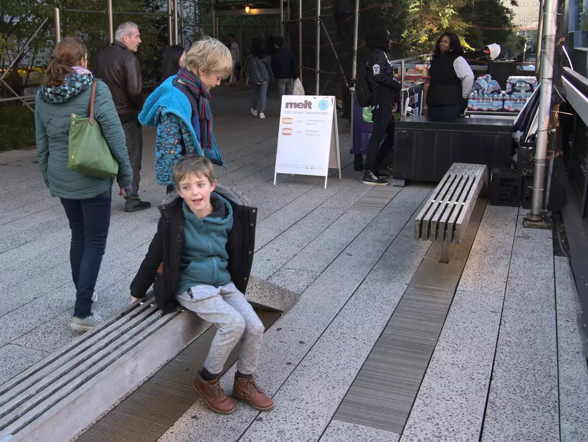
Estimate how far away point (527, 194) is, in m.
6.871
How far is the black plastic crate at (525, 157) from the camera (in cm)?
702.7
